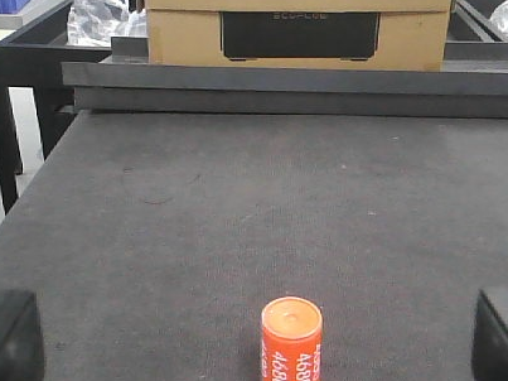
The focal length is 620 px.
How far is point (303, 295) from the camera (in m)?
0.60
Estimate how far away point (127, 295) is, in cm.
59.8
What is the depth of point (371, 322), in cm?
56.9
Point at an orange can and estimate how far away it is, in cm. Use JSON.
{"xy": [289, 319], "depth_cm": 45.8}
